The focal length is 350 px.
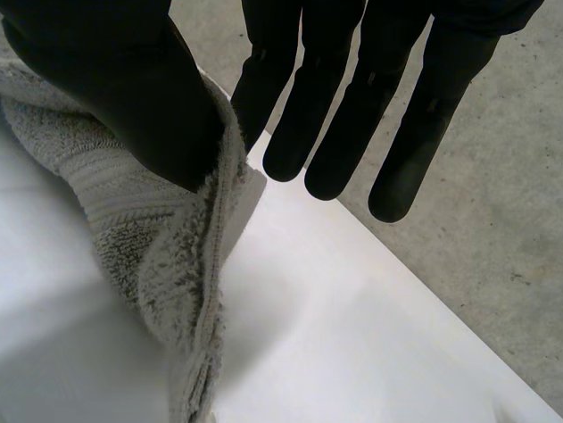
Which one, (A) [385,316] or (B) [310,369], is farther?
(A) [385,316]

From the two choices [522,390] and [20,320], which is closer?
[20,320]

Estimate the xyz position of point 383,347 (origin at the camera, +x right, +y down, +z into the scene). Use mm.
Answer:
(90, 121, 312)

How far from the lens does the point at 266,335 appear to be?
0.23m

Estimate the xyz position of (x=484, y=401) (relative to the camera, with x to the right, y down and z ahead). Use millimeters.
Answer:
(216, 201, 372)

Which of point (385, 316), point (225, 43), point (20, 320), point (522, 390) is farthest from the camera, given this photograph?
point (225, 43)

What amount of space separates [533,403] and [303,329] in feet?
1.38

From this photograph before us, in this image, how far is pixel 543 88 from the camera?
47.8 centimetres

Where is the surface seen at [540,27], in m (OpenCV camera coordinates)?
(0.350, -0.250, 0.472)

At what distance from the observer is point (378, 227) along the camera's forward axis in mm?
594

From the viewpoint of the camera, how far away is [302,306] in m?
0.28

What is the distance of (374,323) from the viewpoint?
0.34 metres

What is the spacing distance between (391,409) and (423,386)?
0.07 metres

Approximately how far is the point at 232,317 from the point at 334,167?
0.13 meters

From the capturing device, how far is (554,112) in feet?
1.56

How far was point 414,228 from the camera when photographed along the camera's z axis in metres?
0.57

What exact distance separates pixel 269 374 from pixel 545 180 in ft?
1.62

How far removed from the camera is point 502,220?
51.8 centimetres

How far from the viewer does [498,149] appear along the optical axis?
0.51 metres

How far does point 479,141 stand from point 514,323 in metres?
0.28

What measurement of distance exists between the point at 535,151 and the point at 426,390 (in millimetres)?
381

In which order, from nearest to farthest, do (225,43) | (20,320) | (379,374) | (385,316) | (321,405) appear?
(20,320), (321,405), (379,374), (385,316), (225,43)

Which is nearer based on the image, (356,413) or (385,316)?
(356,413)
